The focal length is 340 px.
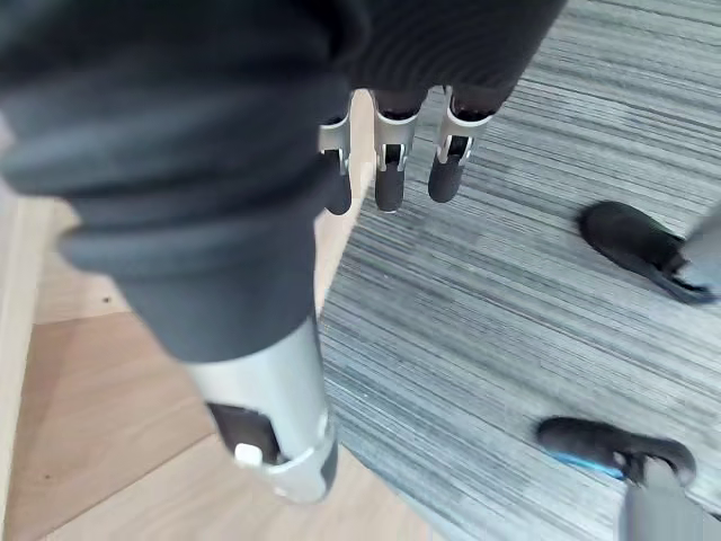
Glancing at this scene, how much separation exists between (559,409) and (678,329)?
0.613 ft

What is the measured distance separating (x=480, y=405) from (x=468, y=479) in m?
0.134

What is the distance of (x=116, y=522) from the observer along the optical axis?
333mm

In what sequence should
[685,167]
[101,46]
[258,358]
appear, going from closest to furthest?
[101,46], [258,358], [685,167]

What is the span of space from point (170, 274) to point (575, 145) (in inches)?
22.60

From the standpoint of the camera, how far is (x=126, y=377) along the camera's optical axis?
495 millimetres

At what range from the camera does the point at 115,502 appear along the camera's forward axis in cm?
34.8

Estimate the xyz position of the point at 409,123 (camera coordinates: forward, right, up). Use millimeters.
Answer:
(133, 23, 62)

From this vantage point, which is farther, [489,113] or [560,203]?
[560,203]

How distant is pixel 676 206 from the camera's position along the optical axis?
1.426 ft

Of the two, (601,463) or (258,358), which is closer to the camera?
(258,358)

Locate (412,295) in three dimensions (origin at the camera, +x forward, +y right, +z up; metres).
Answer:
(0.582, 0.108, -0.021)

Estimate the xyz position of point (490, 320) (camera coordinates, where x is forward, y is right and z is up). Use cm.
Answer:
(53.5, 22.1, -5.8)

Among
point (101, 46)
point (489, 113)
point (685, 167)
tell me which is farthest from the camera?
point (685, 167)

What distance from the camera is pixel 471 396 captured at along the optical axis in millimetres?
557

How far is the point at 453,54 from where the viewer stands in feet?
0.200

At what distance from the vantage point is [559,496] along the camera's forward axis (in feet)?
1.706

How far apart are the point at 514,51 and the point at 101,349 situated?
2.018 ft

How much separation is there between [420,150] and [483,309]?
0.903ft

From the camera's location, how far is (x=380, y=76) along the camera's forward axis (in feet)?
0.202

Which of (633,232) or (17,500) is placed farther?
(633,232)

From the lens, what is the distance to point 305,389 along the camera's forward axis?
0.066m

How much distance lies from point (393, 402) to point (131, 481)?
0.397 m
